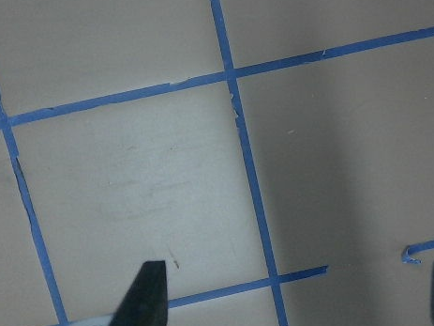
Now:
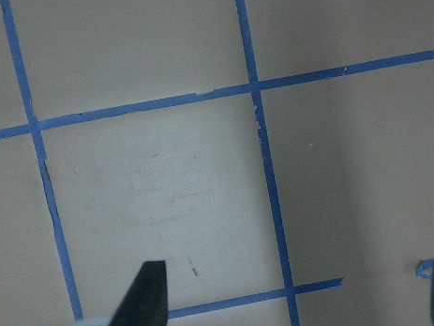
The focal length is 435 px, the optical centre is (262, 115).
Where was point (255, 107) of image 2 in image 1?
[231, 95]
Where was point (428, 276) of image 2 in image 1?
[414, 262]
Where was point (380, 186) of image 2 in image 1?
[362, 172]
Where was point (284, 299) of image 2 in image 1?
[269, 288]
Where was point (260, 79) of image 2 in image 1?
[235, 66]
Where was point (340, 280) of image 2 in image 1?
[325, 268]
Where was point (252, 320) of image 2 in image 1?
[237, 311]
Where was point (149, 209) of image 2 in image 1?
[127, 203]
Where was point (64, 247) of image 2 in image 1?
[42, 244]
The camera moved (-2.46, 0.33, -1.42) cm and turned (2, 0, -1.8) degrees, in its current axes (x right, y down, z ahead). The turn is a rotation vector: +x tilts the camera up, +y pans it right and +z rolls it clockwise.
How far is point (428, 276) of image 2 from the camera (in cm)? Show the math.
In image 1: (414, 262)
Lens distortion: small
With the camera's turn undone = (414, 262) rotated by (-2, 0, 1.8) degrees = (411, 284)
Disparity in x = 411 - 428 = -17 px
Pixels from centre = 411 - 262 = 149 px
Depth = (focal length * move right - pixels from centre * move ahead) / disparity = (435 * (-2.46) - 149 * (-1.42)) / (-17) = (-1070.1 - (-211.58)) / (-17) = -858.52 / (-17) = 50.5 cm
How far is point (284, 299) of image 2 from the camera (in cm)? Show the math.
In image 1: (269, 288)
Lens distortion: small
With the camera's turn undone = (269, 288) rotated by (-2, 0, 1.8) degrees = (263, 306)
Disparity in x = 263 - 284 = -21 px
Pixels from centre = 263 - 262 = 1 px
Depth = (focal length * move right - pixels from centre * move ahead) / disparity = (435 * (-2.46) - 1 * (-1.42)) / (-21) = (-1070.1 - (-1.42)) / (-21) = -1068.68 / (-21) = 50.9 cm
